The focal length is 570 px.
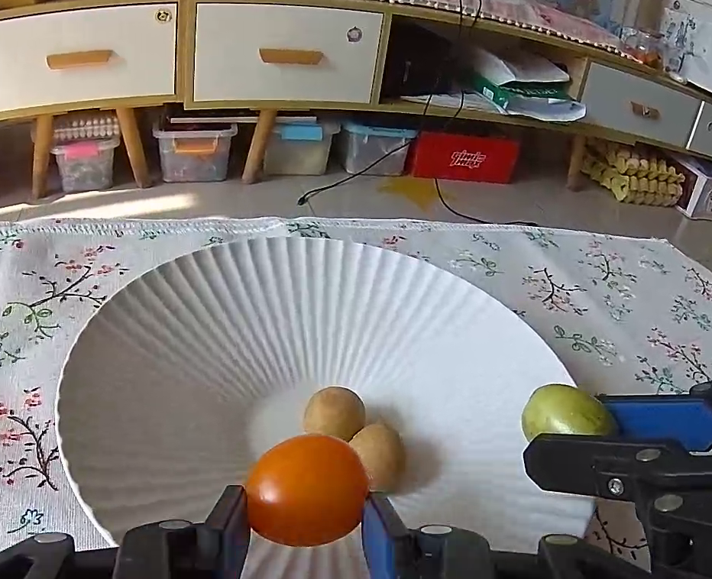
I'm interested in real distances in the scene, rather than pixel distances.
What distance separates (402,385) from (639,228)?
137.4cm

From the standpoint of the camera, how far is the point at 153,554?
0.084m

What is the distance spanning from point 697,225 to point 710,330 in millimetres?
1417

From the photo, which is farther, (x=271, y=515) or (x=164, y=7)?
(x=164, y=7)

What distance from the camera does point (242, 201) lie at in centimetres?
111.2

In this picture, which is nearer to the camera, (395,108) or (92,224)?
(92,224)

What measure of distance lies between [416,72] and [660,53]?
2.722 ft

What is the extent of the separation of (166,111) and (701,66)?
1.453 m

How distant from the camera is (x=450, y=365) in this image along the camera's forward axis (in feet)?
0.857

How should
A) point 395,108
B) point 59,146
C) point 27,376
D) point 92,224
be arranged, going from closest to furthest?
1. point 27,376
2. point 92,224
3. point 59,146
4. point 395,108

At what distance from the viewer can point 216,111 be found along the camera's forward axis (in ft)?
3.630

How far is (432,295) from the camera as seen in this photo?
0.283 metres

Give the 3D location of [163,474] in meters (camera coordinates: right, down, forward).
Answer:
(-0.066, 0.063, 0.180)

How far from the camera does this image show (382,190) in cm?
124.7

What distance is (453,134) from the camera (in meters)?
1.286

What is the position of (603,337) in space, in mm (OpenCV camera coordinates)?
(164, 27, 350)

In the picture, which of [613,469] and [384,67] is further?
[384,67]

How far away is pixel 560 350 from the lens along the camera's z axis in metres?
0.329

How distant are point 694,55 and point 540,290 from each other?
151.4cm

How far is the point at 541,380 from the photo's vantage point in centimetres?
24.3

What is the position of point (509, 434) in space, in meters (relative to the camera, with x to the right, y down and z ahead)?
(0.065, 0.059, 0.226)

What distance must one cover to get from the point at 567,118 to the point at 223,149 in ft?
2.563

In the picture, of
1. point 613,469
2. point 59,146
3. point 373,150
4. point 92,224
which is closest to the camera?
point 613,469
